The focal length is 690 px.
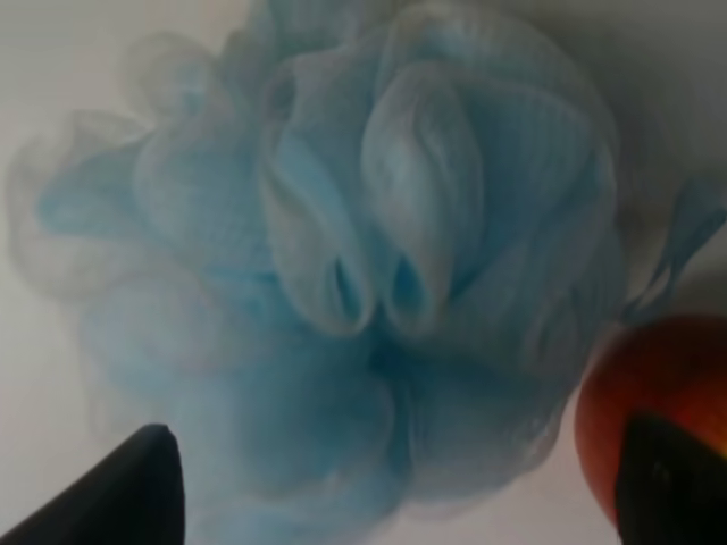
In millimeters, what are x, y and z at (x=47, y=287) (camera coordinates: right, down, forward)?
(-108, 7, 239)

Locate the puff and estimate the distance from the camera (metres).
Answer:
[376,260], 0.148 metres

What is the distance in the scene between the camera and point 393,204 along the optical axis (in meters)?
0.140

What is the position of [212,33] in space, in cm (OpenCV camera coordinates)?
(-4.9, -7.7, 22.8)

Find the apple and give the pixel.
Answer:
(640, 405)

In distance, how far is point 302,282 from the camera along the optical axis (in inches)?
6.05

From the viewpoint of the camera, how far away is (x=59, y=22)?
0.747 feet

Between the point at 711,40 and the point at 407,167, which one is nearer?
the point at 407,167

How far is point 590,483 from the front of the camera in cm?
24.0

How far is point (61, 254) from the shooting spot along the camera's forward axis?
235 mm

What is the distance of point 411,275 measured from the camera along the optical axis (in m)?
0.148

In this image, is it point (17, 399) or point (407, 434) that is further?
point (17, 399)

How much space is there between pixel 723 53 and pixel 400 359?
0.561 feet

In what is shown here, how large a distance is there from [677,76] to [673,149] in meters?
0.025

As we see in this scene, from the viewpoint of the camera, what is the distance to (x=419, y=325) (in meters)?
0.151

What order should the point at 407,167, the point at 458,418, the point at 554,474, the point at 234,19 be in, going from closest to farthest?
the point at 407,167 → the point at 458,418 → the point at 234,19 → the point at 554,474

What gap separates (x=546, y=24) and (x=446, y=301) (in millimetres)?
127

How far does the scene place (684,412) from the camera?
0.655 ft
